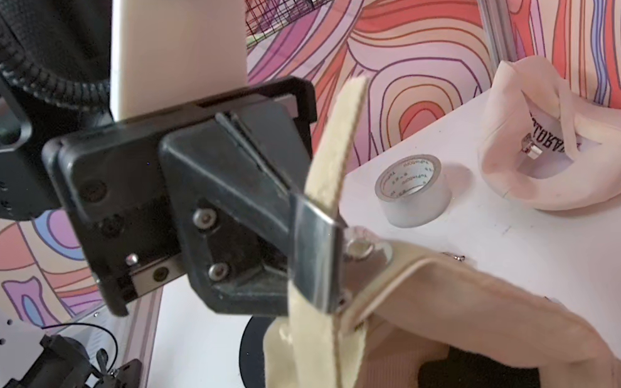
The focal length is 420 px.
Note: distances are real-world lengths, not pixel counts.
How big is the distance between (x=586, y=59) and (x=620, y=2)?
0.346 ft

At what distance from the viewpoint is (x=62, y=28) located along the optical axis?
19.7 cm

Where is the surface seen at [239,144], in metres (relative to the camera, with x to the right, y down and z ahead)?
(-0.023, -0.016, 0.148)

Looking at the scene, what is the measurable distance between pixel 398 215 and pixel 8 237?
62.7 centimetres

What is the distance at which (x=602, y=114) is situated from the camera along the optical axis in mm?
529

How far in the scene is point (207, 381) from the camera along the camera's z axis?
0.543m

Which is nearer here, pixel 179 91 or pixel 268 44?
pixel 179 91

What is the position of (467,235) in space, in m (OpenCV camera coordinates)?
(0.197, 0.048, 0.504)

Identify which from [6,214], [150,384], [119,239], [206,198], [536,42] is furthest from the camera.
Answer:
[536,42]

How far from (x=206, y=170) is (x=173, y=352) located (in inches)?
21.70

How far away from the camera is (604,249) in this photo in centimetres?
39.6

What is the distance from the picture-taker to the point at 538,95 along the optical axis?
1.704 feet

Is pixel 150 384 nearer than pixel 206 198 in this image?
No

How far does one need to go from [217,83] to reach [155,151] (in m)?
0.039

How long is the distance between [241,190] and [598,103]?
0.661 meters

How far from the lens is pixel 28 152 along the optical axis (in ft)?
0.784

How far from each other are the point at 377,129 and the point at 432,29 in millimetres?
194

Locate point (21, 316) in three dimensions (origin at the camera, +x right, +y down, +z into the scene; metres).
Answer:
(-0.493, 0.199, 0.807)

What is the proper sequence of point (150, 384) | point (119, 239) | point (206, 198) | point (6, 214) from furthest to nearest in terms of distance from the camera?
point (150, 384) > point (6, 214) > point (119, 239) > point (206, 198)

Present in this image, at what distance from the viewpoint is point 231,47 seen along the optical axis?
0.169 metres

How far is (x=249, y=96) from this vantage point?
0.590ft

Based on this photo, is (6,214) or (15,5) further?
(6,214)

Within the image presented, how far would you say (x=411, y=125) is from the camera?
798mm
